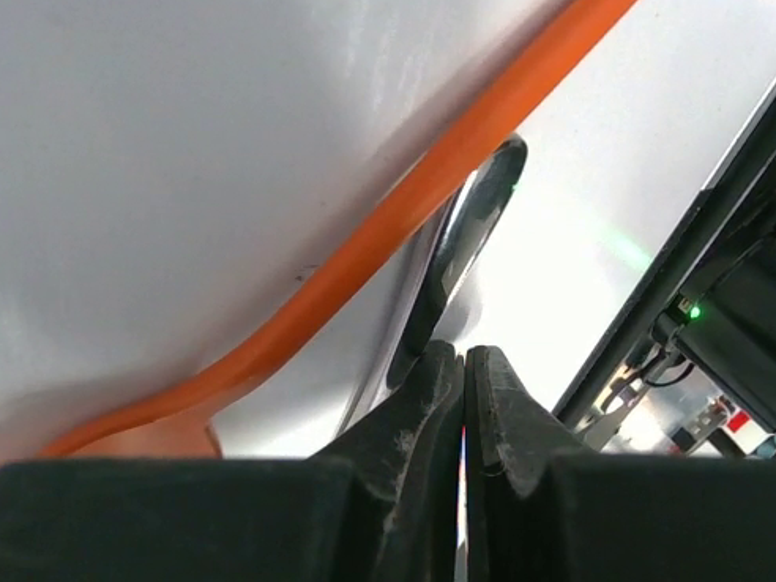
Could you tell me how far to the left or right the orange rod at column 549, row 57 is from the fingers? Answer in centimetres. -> Probably 1.4 centimetres right.
